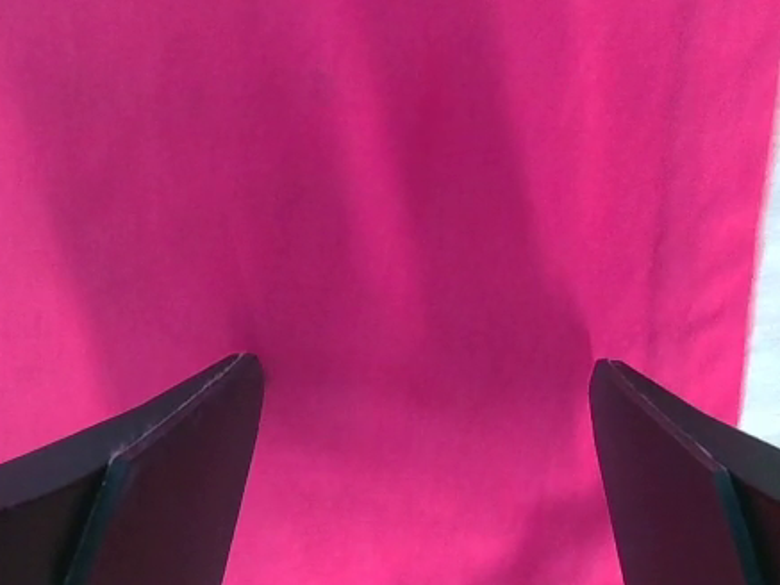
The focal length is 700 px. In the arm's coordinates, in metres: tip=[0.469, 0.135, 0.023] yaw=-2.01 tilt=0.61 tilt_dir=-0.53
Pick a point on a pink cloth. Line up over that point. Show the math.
Pink cloth: pixel (413, 132)
Going straight down, the gripper lands at: (418, 364)
Gap right in the image ≈ -0.002 m
Gap up in the image ≈ 0.051 m
Image right, in the arm's axes = (cos(yaw), sin(yaw)) = (cos(-2.01), sin(-2.01)) = (-0.425, -0.905)
Image up, in the arm's axes = (-sin(yaw), cos(yaw)) = (0.905, -0.425)
Move = gap right · image right + gap up · image up = -0.002 · (-0.425, -0.905) + 0.051 · (0.905, -0.425) = (0.047, -0.020) m
New position = tip + move = (0.469, 0.135) + (0.047, -0.020) = (0.516, 0.115) m
Length of the move = √(0.047² + (-0.020)²) = 0.051 m
Already lined up (within 0.02 m)? 0.051 ≥ 0.02, so no
